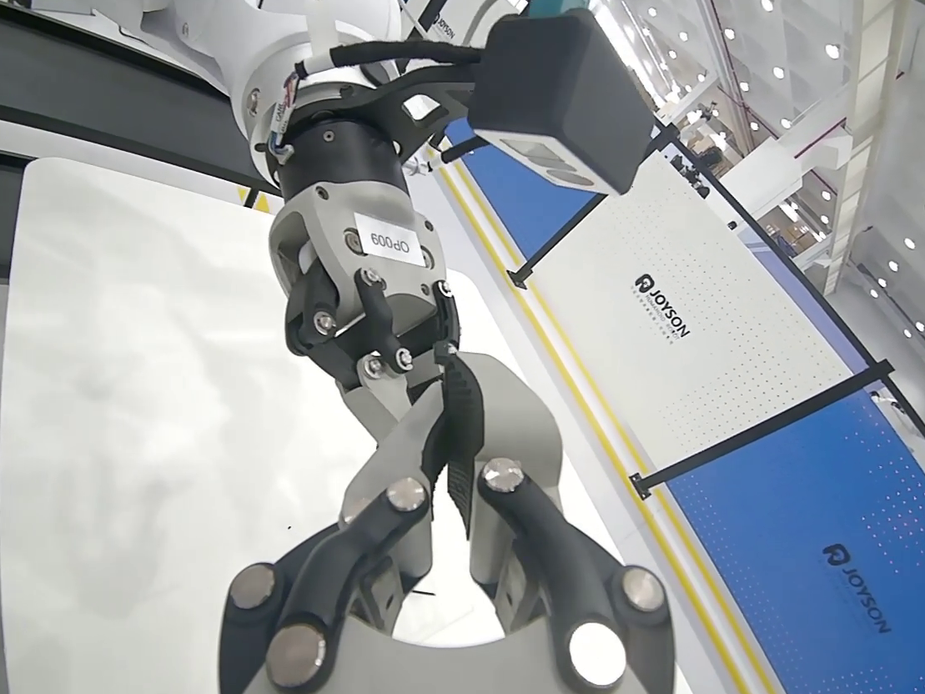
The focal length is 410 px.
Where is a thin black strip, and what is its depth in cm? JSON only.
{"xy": [878, 370], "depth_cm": 129.2}
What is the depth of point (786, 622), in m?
1.550
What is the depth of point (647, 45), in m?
4.689
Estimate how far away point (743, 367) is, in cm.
148.8
